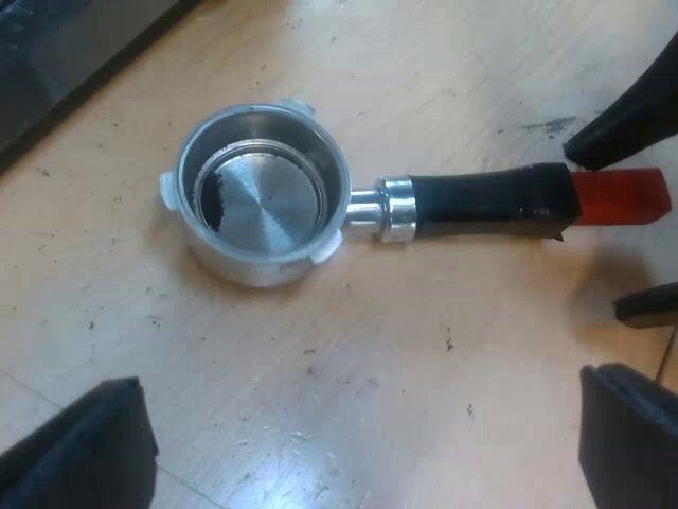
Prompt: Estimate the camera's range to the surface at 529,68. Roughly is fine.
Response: 33 cm

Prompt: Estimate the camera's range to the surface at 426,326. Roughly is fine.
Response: 25 cm

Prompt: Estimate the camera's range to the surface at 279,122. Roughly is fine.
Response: 23 cm

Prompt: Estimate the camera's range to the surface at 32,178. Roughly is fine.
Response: 24 cm

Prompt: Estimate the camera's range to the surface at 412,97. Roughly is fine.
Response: 30 cm

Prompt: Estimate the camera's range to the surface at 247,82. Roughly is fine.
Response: 28 cm

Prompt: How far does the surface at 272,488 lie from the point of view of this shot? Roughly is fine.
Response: 21 cm

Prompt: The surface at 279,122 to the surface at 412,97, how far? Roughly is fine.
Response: 10 cm

